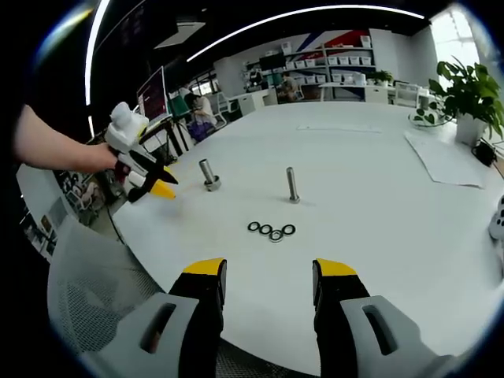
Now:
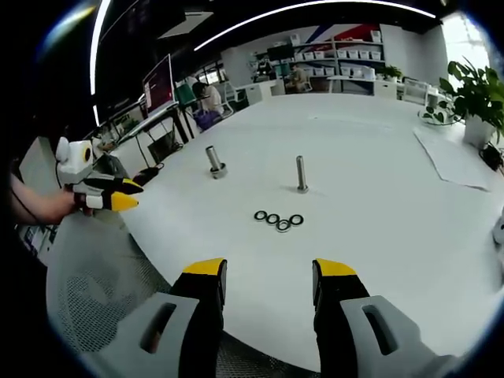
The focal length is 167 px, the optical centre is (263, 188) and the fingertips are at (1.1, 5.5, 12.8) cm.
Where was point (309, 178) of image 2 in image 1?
[299, 189]
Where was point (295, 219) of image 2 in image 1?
[287, 229]
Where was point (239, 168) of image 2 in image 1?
[233, 180]
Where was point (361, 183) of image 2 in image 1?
[352, 190]
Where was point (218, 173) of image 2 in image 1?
[212, 186]
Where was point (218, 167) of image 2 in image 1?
[212, 180]
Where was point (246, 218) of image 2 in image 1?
[240, 229]
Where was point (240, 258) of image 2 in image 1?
[236, 268]
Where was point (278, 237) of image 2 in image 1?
[271, 247]
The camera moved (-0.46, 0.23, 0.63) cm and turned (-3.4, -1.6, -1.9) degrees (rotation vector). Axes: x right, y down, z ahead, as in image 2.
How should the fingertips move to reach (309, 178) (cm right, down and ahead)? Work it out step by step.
Same point in image 1: (299, 189)
Lens distortion: small
Without the rotation = (299, 189) rotated by (3.4, 1.6, 1.9) degrees = (304, 180)
Shift in x = 304 - 309 = -5 px, too small to triangulate
Estimated depth ≈ 28.1 cm
Right of the camera ≈ 7.9 cm
Down from the camera ≈ -1.7 cm
Offset = (right, down, depth) - fingertips = (7.9, -1.7, 28.1) - (1.1, 5.5, 12.8) = (6.8, -7.2, 15.3) cm
Would closing now pinch that exact spot? no
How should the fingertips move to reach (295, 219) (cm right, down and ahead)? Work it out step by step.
Same point in image 1: (287, 229)
Lens distortion: small
Without the rotation = (287, 229) rotated by (3.4, 1.6, 1.9) degrees = (290, 220)
Shift in x = 290 - 295 = -5 px, too small to triangulate
Estimated depth ≈ 22.1 cm
Right of the camera = (x - centre x) × depth / focal length = (295 - 263) × 22.1 / 167 = 4.2 cm
Down from the camera = (y - centre y) × depth / focal length = (219 - 188) × 22.1 / 167 = 4.1 cm
Offset = (right, down, depth) - fingertips = (4.2, 4.1, 22.1) - (1.1, 5.5, 12.8) = (3.1, -1.4, 9.3) cm
Would closing now pinch that exact spot? no
